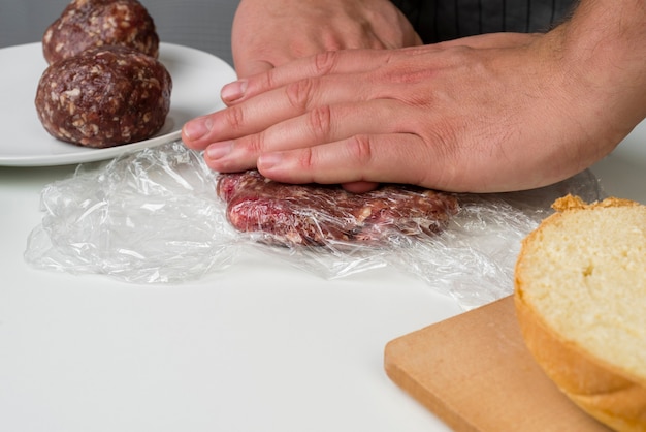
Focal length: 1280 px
[request] How far does the camera sit from the crumpled plastic wrap @ (202,241)? A rough figure will do.
[reply] About 62 cm
[request] How far does the camera sit from the spot at (201,246)? A rough figure will do.
[reply] About 62 cm
[request] How far does the camera sit from the ground meat @ (330,210)? A rough figure will do.
[reply] About 62 cm
